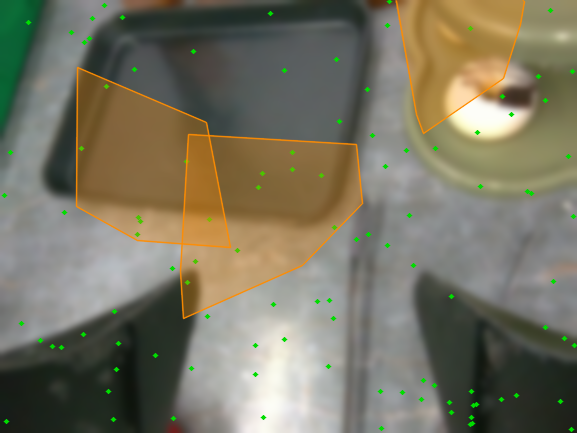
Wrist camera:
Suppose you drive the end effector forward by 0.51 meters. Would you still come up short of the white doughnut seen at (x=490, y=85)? Nope.
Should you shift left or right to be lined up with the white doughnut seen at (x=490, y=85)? Right.
